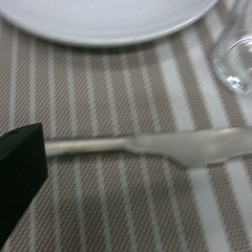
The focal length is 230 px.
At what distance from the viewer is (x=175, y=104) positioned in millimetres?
147

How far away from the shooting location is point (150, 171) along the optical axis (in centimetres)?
13.0

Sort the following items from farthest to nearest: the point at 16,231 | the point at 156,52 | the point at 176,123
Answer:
the point at 156,52 → the point at 176,123 → the point at 16,231

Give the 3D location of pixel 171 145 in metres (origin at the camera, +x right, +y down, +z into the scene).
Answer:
(0.027, 0.011, 0.131)

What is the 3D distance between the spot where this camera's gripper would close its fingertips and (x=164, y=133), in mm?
24

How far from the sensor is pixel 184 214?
12.1 cm

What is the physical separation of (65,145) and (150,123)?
0.053 m

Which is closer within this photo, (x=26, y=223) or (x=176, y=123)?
(x=26, y=223)

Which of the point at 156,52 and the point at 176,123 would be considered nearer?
the point at 176,123

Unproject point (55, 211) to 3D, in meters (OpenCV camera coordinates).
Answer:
(-0.038, 0.046, 0.122)

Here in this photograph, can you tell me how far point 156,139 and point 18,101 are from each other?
9.2 cm

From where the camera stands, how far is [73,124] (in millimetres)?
142

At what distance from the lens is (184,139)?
0.433 feet

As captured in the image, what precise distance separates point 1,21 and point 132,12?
0.329 ft

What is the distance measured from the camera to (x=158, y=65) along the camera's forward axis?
15.9cm

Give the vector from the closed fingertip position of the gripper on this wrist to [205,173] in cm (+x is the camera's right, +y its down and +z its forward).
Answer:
(3.1, 2.1, 1.8)

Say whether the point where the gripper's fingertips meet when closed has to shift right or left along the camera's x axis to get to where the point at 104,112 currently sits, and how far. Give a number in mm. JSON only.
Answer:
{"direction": "left", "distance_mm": 28}

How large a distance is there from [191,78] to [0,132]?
128 millimetres

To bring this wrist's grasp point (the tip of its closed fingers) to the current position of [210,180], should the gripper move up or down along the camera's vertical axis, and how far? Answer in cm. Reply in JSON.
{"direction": "down", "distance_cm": 2.4}

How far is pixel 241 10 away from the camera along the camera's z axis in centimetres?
18.0

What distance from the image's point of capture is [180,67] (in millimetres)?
158

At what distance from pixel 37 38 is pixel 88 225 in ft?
0.441

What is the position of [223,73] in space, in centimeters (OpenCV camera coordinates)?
(6.8, -3.6, 15.6)

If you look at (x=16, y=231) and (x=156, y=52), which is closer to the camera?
(x=16, y=231)

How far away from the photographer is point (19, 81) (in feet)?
0.505

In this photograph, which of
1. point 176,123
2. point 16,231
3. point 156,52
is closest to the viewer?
point 16,231

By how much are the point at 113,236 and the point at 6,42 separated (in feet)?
0.496
